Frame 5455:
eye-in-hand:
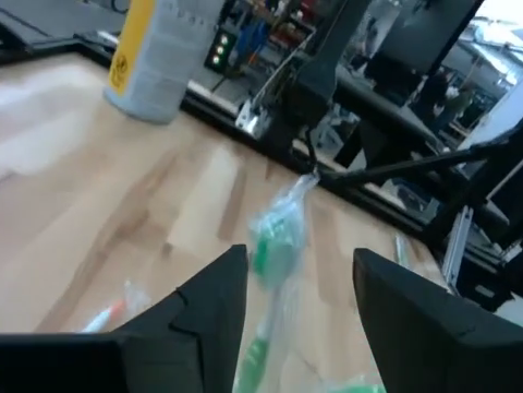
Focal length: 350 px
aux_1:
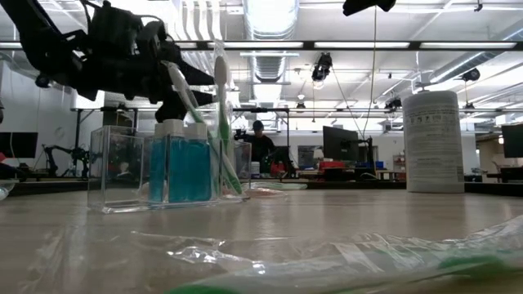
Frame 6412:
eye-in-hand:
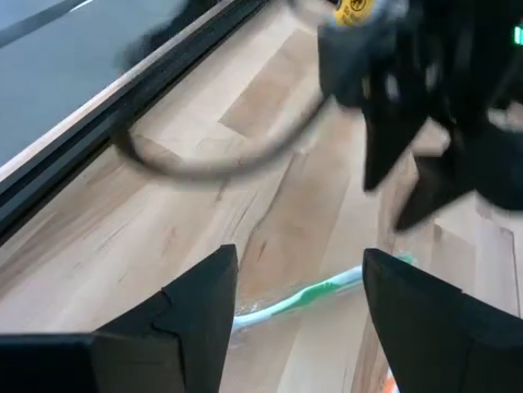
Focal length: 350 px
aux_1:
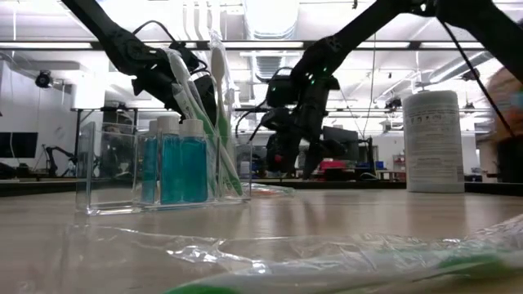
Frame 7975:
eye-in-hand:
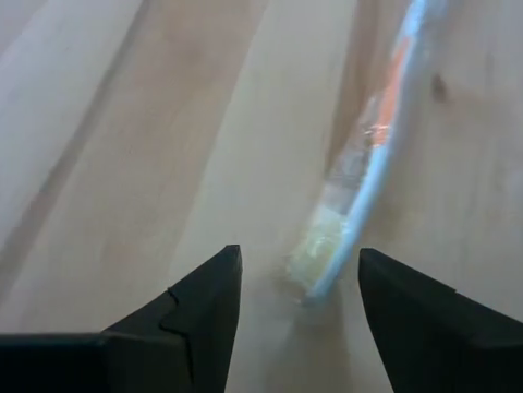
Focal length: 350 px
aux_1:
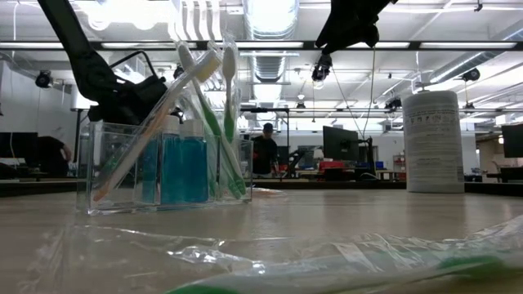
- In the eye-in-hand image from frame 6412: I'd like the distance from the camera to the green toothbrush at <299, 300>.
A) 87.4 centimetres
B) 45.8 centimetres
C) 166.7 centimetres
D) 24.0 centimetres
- D
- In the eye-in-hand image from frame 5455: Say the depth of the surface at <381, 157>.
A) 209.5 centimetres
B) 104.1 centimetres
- B
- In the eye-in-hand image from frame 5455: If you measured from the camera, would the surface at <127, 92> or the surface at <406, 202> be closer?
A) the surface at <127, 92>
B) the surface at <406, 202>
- A
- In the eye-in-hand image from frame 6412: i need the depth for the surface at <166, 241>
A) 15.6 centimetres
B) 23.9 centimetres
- B
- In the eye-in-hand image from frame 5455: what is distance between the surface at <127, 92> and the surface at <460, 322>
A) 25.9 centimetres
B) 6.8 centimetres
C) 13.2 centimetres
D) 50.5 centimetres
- D
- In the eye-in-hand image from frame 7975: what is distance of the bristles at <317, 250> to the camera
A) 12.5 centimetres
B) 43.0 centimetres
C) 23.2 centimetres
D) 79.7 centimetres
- A
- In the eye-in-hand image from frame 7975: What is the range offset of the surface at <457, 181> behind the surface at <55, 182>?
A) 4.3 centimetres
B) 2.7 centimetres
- B
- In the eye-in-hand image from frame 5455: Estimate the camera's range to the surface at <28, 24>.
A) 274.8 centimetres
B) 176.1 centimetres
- A
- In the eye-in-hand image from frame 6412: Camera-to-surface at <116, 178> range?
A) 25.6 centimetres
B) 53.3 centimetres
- A
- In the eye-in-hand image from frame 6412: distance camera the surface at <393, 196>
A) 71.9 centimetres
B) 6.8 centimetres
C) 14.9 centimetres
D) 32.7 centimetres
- D
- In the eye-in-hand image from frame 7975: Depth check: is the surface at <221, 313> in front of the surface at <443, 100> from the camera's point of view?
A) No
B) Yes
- B
